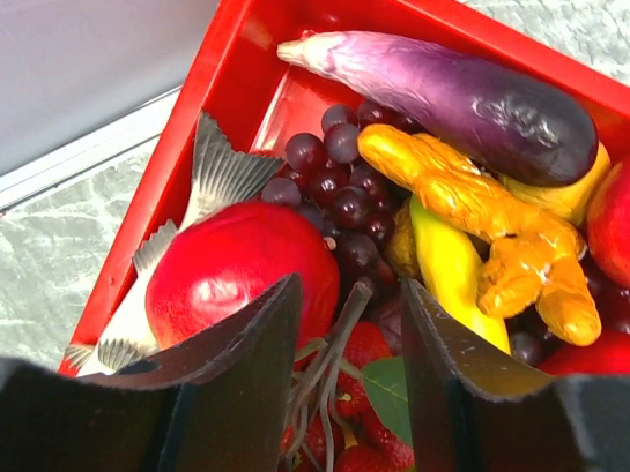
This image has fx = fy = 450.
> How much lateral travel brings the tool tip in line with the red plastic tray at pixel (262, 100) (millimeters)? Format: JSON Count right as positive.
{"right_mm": -59}
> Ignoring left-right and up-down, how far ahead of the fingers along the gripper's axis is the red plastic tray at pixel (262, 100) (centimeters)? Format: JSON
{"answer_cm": 14.9}
